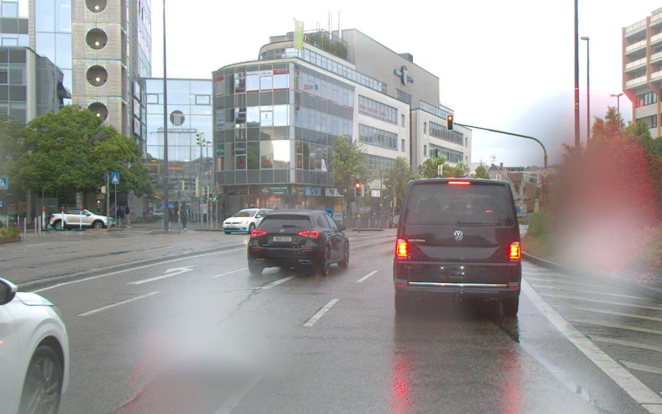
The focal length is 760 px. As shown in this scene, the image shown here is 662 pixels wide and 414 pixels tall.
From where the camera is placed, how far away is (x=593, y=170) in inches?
731

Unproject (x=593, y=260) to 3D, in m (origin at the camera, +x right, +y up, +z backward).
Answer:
(6.53, -1.27, -18.64)

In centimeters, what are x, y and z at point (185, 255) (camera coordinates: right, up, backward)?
(-450, -144, -2412)

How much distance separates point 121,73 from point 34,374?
77.1m

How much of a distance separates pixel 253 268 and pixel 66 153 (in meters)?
56.5

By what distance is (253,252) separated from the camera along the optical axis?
16.6m

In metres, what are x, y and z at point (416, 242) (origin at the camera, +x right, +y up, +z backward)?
(1.20, -0.46, -10.62)

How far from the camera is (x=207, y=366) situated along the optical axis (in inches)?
298

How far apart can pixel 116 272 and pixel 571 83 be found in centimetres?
2014

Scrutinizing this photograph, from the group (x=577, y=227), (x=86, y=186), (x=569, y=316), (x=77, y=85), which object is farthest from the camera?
(x=77, y=85)

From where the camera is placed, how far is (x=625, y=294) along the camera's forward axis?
14.1 meters

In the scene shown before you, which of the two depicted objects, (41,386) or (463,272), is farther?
(463,272)

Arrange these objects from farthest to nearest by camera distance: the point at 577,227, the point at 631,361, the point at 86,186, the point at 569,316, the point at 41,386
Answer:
1. the point at 86,186
2. the point at 577,227
3. the point at 569,316
4. the point at 631,361
5. the point at 41,386

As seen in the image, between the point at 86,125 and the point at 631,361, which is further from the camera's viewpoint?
the point at 86,125

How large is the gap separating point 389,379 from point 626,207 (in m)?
9.62

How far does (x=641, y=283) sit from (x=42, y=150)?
64.8m

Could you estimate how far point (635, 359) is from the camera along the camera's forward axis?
26.0 feet

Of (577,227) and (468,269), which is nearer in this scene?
(468,269)

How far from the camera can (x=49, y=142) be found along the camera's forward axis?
6911 centimetres

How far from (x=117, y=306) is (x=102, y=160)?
64.2 meters

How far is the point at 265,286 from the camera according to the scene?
15.0 meters

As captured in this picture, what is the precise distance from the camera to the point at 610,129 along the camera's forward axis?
18239mm

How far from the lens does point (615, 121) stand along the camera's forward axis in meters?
18.1
